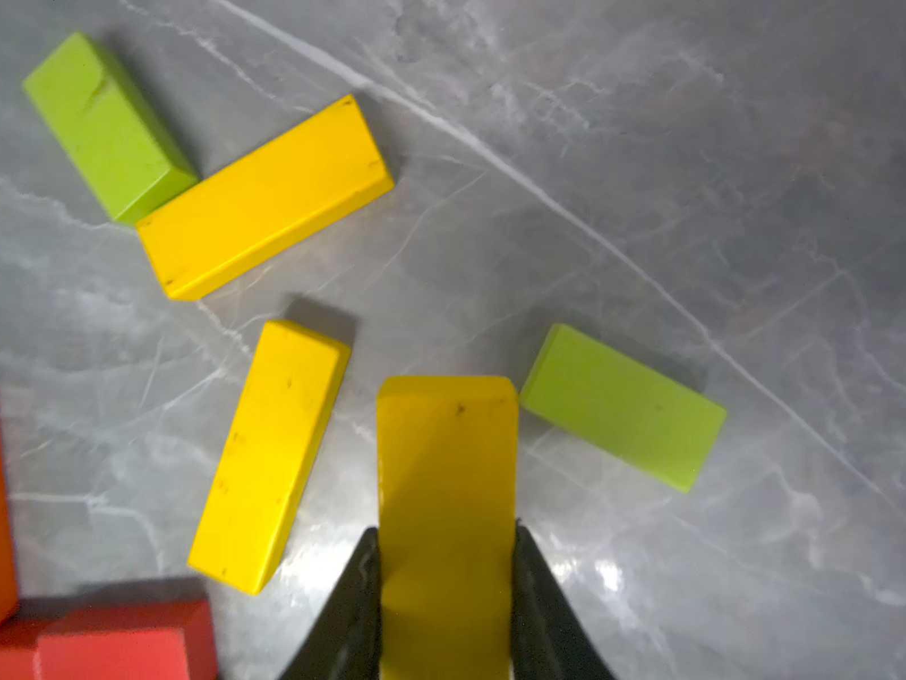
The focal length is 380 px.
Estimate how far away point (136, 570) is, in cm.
15.8
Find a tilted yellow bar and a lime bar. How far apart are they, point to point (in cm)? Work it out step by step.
Tilted yellow bar: pixel (269, 454), depth ~ 13.7 cm
Lime bar: pixel (623, 406), depth ~ 12.8 cm
Offset in the image plane ~ 12.4 cm
Depth offset = 13.7 - 12.8 = 0.9 cm
Straight-line distance = sqrt(offset in the image plane**2 + depth offset**2) = sqrt(12.4**2 + 0.9**2) = 12.4 cm
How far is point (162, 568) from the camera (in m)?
0.157
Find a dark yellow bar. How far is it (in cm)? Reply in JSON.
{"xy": [448, 460], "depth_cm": 7.6}
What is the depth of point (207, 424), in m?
0.154
